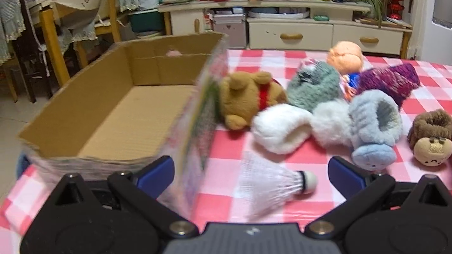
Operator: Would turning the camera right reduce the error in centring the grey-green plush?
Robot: Yes
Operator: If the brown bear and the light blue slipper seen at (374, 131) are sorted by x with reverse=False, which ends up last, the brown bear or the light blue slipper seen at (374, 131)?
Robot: The light blue slipper
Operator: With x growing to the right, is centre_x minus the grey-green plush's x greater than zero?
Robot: No
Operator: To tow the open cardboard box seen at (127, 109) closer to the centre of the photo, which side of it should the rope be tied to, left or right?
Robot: Right
